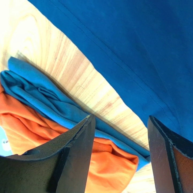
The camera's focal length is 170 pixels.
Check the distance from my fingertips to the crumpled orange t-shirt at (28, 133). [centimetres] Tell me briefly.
Estimated at 13.8 cm.
